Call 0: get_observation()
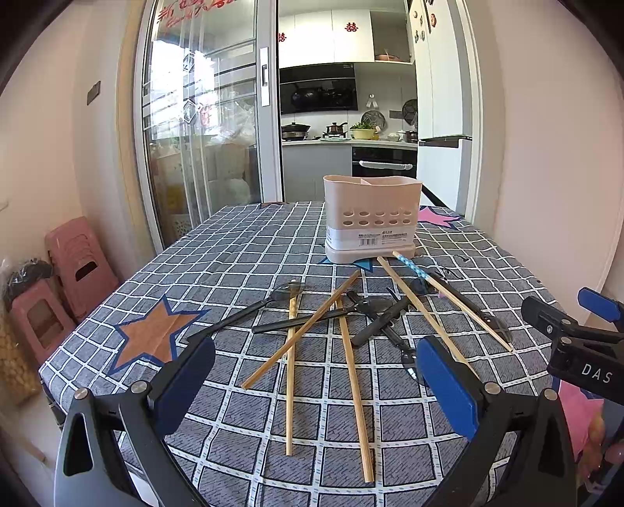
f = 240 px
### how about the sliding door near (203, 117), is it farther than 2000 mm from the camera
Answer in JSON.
{"estimate": false}

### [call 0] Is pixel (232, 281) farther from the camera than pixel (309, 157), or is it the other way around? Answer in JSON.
{"estimate": "pixel (309, 157)"}

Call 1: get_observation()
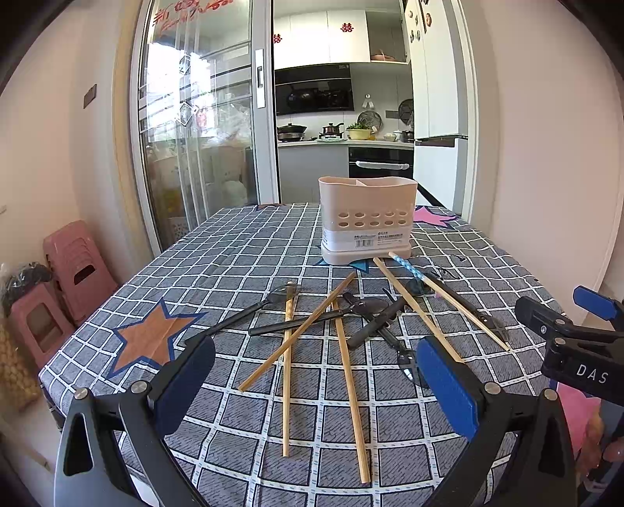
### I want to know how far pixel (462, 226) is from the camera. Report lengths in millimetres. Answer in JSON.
{"estimate_mm": 536}

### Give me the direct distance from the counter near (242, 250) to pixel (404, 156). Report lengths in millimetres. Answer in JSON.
{"estimate_mm": 1906}

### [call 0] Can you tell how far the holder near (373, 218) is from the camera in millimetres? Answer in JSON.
{"estimate_mm": 354}

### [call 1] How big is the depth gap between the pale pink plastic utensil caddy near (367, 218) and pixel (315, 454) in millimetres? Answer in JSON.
{"estimate_mm": 219}

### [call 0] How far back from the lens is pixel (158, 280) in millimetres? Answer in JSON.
{"estimate_mm": 359}

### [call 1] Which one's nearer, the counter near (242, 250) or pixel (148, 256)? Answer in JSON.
{"estimate": "counter near (242, 250)"}

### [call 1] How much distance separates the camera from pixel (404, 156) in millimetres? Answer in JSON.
{"estimate_mm": 1837}

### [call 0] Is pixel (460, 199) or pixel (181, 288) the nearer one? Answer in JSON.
{"estimate": "pixel (181, 288)"}

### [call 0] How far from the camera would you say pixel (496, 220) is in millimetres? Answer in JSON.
{"estimate_mm": 560}

